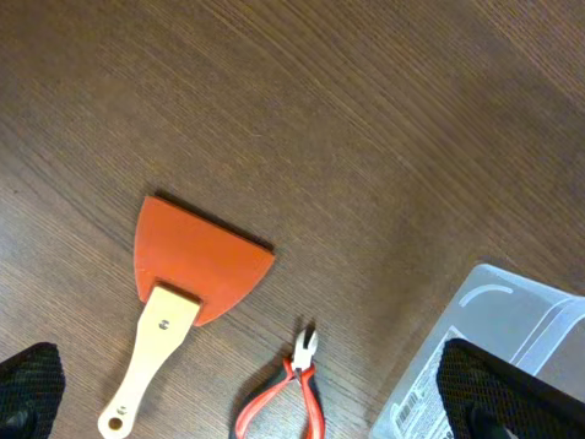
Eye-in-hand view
### 30 centimeters forward along the gripper axis — would that still leave it short of the orange scraper? (yes/no)
no

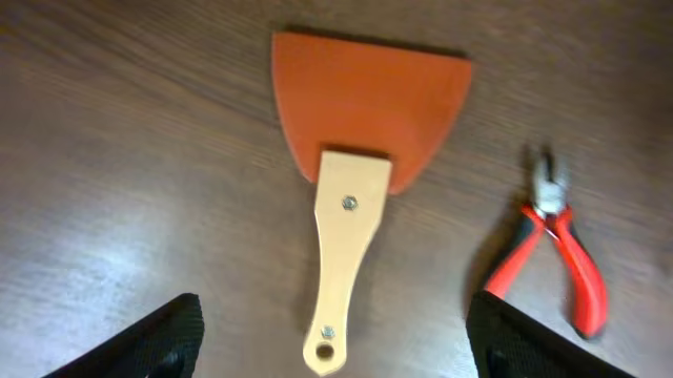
### 20 centimeters forward along the gripper axis — would that still leave it short of the orange scraper? (yes/no)
no

